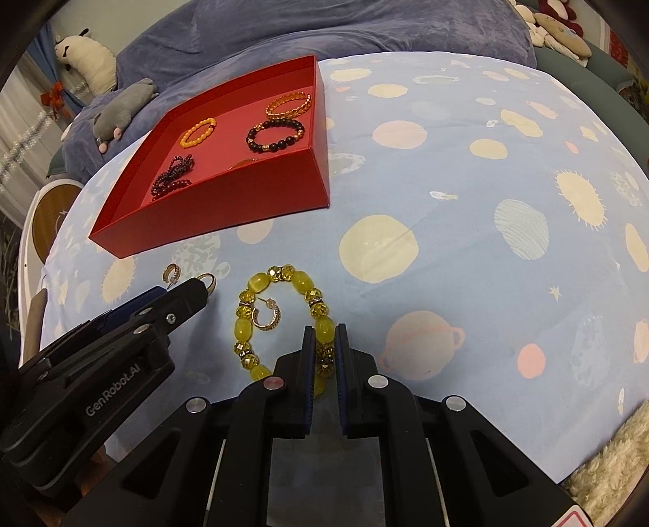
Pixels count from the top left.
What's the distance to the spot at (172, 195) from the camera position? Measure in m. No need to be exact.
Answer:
I'd say 0.14 metres.
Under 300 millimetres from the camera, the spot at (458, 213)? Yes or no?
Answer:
yes
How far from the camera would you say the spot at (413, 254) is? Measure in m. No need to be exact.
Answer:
I'd say 0.14 metres.
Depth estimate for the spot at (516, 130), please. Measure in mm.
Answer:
Approximately 167 millimetres.
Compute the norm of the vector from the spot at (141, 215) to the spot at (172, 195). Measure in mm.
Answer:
Approximately 42 millimetres.
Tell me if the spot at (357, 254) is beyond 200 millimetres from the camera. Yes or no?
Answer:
no
